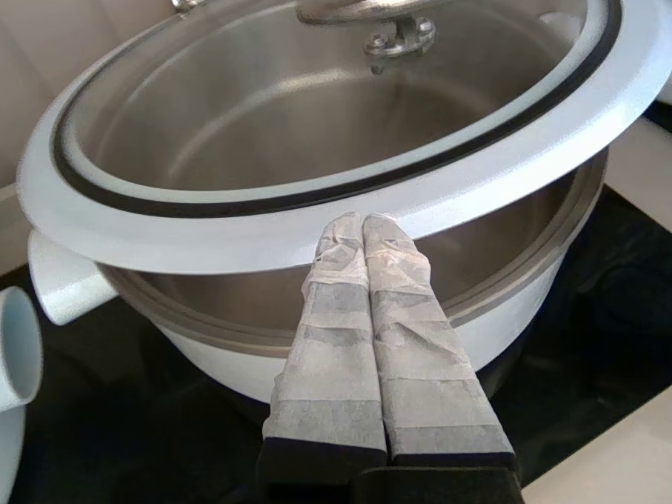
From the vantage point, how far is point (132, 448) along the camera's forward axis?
31.5cm

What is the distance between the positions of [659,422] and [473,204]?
234mm

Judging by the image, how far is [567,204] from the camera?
0.241m

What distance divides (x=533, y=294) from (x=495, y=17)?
219 mm

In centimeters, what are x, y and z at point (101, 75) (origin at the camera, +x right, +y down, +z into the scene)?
(-16.4, -12.3, 33.4)

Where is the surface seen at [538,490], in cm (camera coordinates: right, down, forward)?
(11.6, 13.7, 27.7)

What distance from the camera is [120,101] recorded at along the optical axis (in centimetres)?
33.5

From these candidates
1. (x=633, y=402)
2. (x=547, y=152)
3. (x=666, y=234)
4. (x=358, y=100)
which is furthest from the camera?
(x=358, y=100)

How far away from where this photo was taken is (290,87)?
0.443 m

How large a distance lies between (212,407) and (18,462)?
135 mm

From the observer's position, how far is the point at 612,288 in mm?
345

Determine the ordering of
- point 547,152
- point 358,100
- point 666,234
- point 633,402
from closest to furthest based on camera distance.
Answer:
point 547,152
point 633,402
point 666,234
point 358,100

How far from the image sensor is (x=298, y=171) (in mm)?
433

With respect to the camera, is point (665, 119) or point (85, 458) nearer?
point (85, 458)

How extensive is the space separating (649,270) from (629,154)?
4.73 inches

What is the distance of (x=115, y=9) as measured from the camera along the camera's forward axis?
16.64 inches

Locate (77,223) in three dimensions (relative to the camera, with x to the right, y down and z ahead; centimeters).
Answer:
(-10.5, -1.2, 19.1)

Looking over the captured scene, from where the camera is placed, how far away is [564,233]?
0.231 meters

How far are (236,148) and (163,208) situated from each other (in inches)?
10.24

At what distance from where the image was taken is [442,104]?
41.8 cm

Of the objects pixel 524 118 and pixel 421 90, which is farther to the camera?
pixel 421 90

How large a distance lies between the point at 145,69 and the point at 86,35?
11.7 cm

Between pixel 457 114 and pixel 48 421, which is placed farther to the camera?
pixel 457 114
